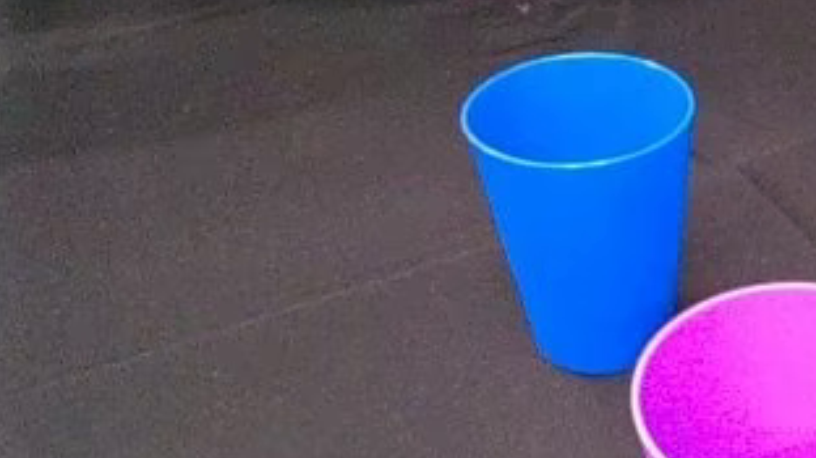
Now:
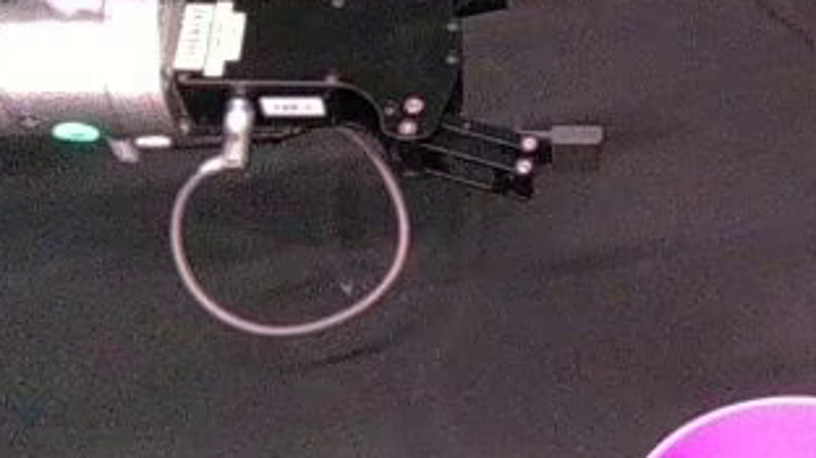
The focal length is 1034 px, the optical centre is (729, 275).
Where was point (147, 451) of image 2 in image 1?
[380, 98]
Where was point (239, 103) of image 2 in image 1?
out of view
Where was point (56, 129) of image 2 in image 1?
out of view
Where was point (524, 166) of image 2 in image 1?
out of view
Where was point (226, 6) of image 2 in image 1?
out of view
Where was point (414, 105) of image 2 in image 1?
out of view
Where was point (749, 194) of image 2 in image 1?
out of view
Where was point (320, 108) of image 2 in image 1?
out of view
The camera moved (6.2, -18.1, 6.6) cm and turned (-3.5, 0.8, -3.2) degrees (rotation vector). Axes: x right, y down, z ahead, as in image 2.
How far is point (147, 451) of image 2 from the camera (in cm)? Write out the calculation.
In image 1: (380, 98)
Lens distortion: small
Corrected for the turn = (380, 98) rotated by (3.5, -0.8, 3.2) degrees = (372, 11)
Parallax in y = 11 − 451 = -440 px
Pixels from centre = 11 − 275 = -264 px
Depth = (focal length × move down − pixels from centre × move ahead) / parallax = (1034 × (-18.1) − (-264) × 6.6) / (-440) = (-18715.4 − (-1742.4)) / (-440) = -16973 / (-440) = 38.6 cm
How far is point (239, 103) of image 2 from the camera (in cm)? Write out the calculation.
In image 1: out of view, so can't triangulate
Depth by eye ≈ 36.0 cm
